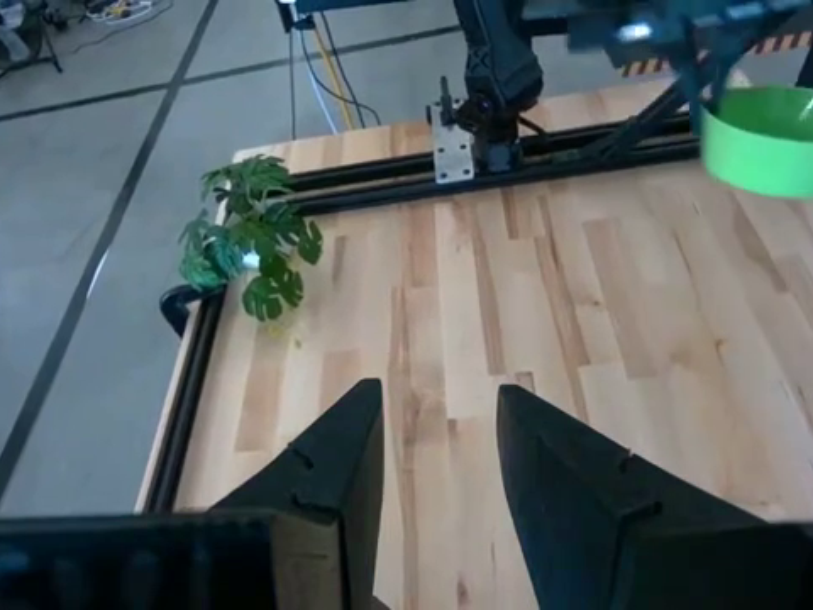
How far forward along the approach axis does the green bowl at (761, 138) sit relative to the gripper's fingertips, in centimetres?
about 28.8 cm
How far to the left or right of where the gripper is pointing is the green bowl, in centimetres?
right by 23.5 cm
Gripper-frame vertical error to the green bowl, in centimetres?
up by 3.9 cm
